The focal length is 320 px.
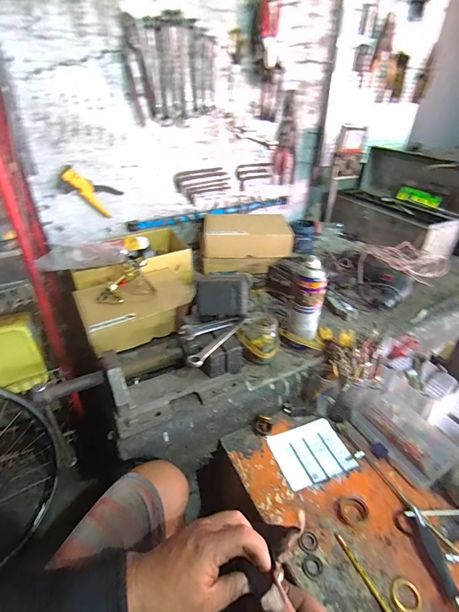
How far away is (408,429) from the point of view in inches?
24.06

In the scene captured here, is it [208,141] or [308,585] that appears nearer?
[308,585]

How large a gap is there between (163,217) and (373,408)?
0.843m

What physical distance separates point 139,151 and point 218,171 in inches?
10.71

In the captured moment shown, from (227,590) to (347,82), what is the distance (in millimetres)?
1443

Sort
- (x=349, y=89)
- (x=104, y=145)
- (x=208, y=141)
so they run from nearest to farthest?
(x=104, y=145) < (x=208, y=141) < (x=349, y=89)

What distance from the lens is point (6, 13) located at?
686mm

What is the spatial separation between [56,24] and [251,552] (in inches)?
42.79

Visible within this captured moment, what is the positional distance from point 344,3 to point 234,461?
4.489 feet

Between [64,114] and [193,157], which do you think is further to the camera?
[193,157]

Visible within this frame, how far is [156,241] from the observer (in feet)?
3.566

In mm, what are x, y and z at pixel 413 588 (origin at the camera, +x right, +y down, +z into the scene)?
(257, 394, 443)

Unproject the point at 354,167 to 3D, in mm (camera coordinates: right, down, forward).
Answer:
(486, -535, 1232)

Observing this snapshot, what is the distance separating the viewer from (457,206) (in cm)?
115.9

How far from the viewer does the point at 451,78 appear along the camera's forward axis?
52.92 inches

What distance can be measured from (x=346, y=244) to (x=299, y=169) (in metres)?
0.348

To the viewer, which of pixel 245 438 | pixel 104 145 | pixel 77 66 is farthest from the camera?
pixel 104 145

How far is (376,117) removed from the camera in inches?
50.79

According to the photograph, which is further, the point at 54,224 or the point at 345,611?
the point at 54,224

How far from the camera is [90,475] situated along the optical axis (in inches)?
41.15

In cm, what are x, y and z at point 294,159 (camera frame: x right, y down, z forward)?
(24.5, -54.9, 118.9)

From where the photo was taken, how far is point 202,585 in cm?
32.6

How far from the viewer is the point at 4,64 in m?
0.718
